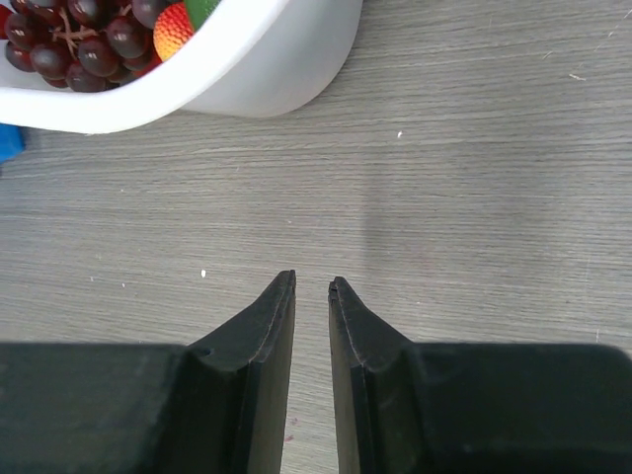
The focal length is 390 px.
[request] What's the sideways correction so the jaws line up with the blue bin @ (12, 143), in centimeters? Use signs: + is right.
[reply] -24.6
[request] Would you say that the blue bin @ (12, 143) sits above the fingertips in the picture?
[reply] yes
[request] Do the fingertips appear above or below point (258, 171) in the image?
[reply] below
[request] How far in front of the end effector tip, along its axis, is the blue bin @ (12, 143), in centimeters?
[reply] 17.4
